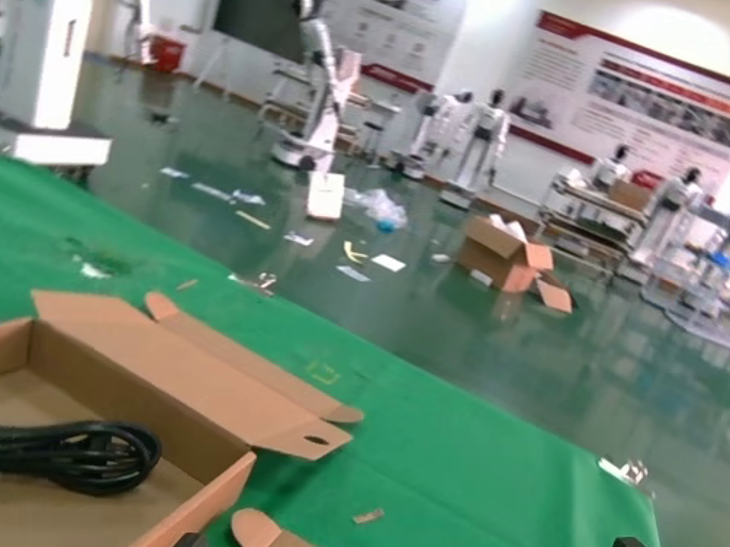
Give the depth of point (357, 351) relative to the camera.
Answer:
81.0cm, roughly.
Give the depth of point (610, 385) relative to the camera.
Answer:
348.7cm, roughly.
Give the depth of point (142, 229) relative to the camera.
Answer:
93.4cm, roughly.
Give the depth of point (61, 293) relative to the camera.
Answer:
57.9cm, roughly.
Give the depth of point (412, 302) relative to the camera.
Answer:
355.1cm, roughly.
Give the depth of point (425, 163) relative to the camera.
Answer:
666.7cm, roughly.
